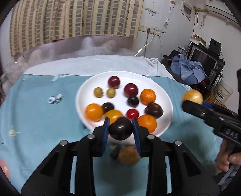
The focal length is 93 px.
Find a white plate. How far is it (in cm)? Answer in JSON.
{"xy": [164, 96], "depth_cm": 26.2}
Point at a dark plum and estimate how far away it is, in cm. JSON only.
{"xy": [121, 128], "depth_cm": 9.9}
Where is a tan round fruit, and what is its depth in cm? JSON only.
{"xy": [128, 155], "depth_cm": 13.2}
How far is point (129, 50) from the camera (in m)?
0.99
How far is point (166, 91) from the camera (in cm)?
29.9
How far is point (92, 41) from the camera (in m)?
0.79
